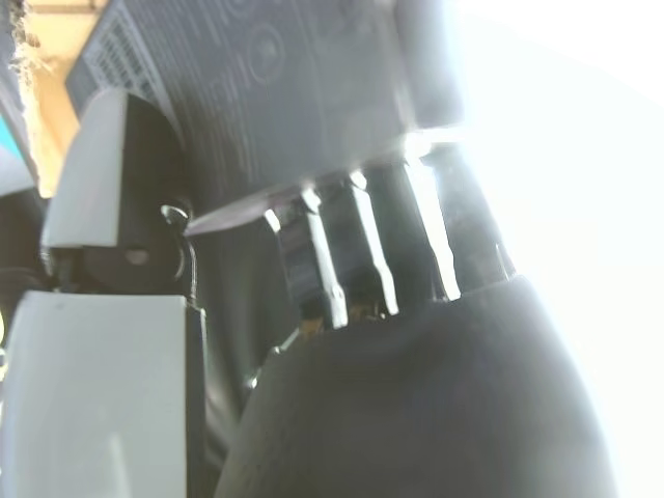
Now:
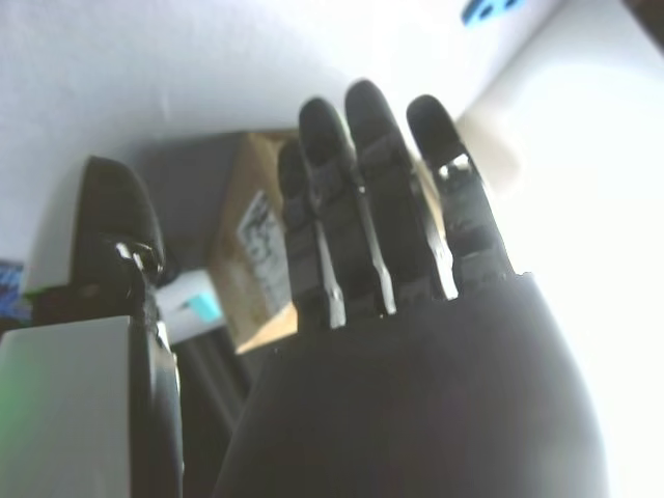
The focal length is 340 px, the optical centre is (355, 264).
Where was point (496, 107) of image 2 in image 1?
out of view
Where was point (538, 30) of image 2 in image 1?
out of view
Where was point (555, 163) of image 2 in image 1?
out of view
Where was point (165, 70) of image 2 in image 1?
out of view
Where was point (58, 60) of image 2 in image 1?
out of view
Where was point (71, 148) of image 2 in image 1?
out of view
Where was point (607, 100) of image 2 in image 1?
out of view
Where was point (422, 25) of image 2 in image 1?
out of view
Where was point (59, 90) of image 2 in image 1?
out of view
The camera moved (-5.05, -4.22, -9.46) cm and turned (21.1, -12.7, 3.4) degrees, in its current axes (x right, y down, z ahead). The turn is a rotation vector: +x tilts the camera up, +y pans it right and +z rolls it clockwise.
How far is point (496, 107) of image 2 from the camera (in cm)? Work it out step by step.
In image 1: out of view, so can't triangulate
Depth ≈ 38.9 cm
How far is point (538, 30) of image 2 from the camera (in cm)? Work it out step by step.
In image 1: out of view, so can't triangulate
Depth ≈ 31.8 cm
